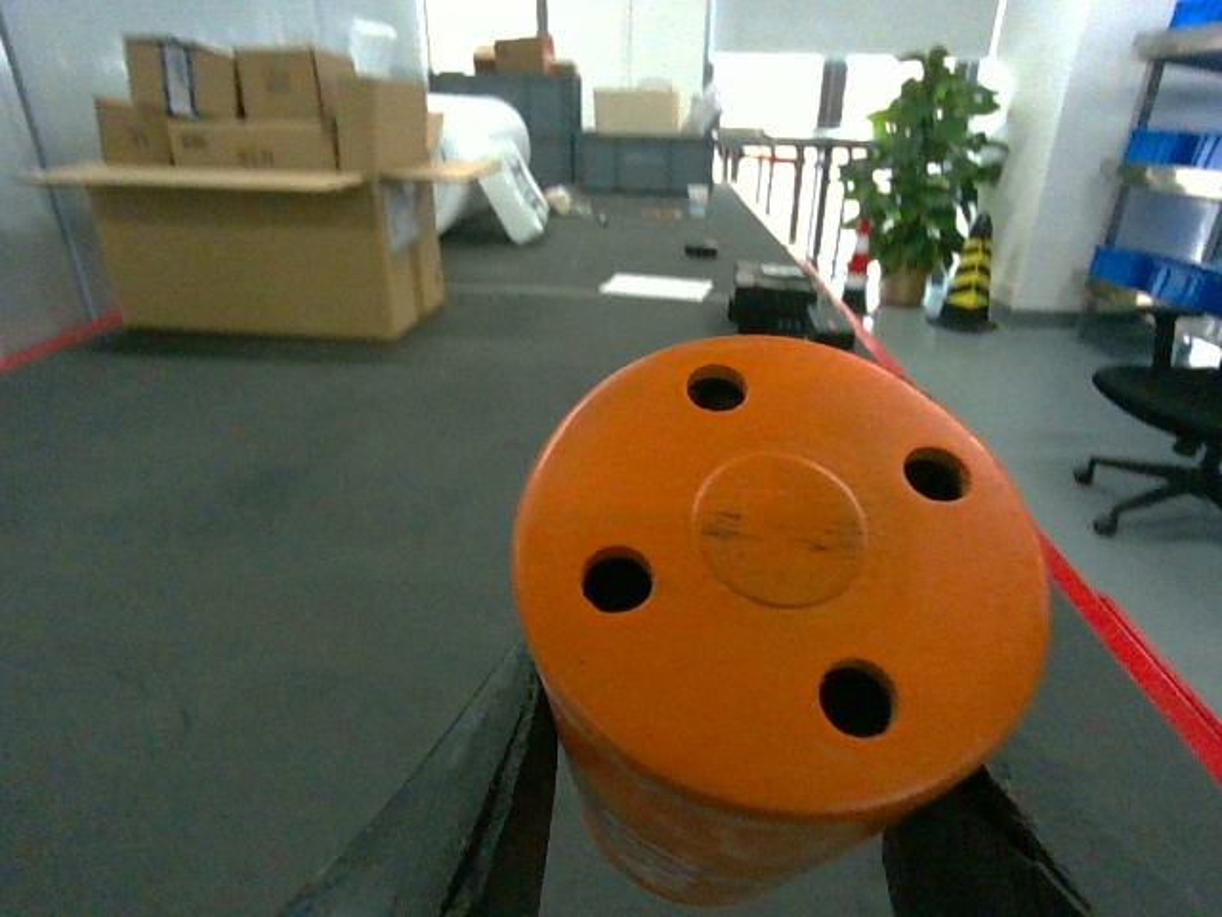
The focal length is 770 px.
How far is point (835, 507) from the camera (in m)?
0.066
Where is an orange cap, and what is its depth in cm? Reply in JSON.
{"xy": [783, 612], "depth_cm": 6.5}
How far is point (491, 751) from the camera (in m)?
0.071
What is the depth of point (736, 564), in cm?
6.5
